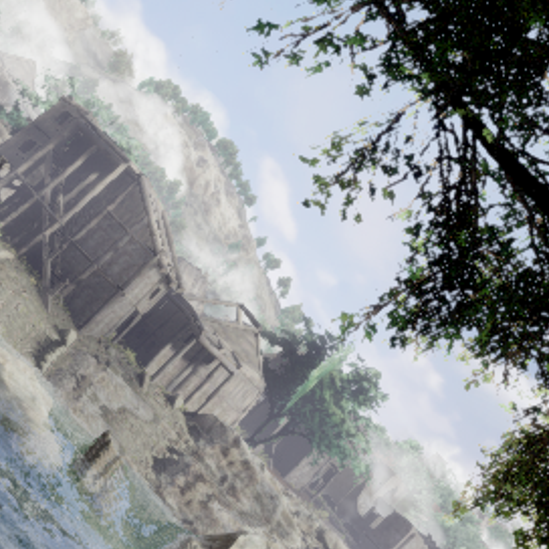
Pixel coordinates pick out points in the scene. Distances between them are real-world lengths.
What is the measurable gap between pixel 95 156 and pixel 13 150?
5.13 metres

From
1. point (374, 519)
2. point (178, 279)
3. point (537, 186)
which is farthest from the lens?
point (374, 519)

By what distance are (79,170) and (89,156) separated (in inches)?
97.2

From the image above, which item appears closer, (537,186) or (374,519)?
(537,186)

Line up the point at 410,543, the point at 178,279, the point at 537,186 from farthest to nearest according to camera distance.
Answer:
the point at 410,543, the point at 178,279, the point at 537,186

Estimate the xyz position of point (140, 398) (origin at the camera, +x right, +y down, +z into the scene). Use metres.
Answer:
(-8.12, 7.44, 37.47)

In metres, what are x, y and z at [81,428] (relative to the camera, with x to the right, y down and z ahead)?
(-8.51, 6.78, 27.13)

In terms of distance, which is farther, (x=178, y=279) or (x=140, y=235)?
(x=178, y=279)

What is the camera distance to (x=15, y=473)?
16921mm

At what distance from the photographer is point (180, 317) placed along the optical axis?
46660 mm

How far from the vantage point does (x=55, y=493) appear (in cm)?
1833

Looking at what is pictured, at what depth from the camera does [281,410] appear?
2145 inches

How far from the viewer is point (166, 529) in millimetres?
21983

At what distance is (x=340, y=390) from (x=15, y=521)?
43207 mm

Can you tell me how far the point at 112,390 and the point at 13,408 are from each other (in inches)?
647

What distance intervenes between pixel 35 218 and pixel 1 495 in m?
27.7

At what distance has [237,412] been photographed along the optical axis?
5024 centimetres

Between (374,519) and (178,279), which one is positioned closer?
(178,279)

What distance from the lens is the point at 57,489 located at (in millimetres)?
18326

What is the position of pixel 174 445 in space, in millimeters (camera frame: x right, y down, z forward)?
(-6238, 10483, 38556)

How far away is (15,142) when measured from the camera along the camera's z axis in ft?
129

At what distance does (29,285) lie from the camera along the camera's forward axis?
114 ft

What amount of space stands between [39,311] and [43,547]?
72.0 feet
